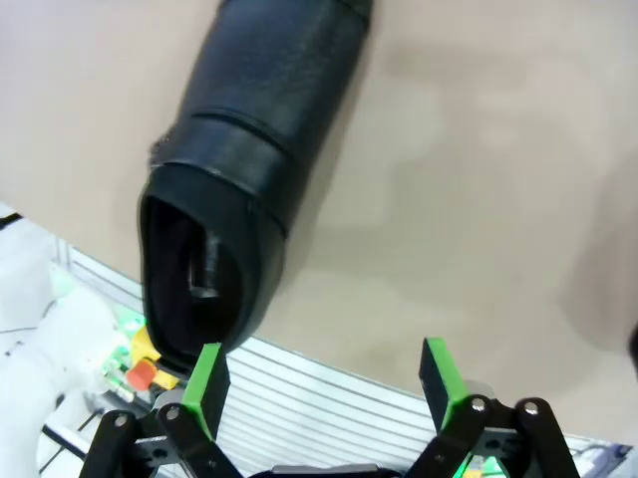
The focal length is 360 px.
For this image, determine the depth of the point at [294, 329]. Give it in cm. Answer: 27.7 centimetres
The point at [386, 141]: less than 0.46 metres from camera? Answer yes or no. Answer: yes
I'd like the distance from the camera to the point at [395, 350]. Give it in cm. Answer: 26.2 centimetres
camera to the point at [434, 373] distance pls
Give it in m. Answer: 0.117 metres
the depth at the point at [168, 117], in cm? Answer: 22.6 centimetres
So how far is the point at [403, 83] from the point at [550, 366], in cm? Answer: 23.9 centimetres
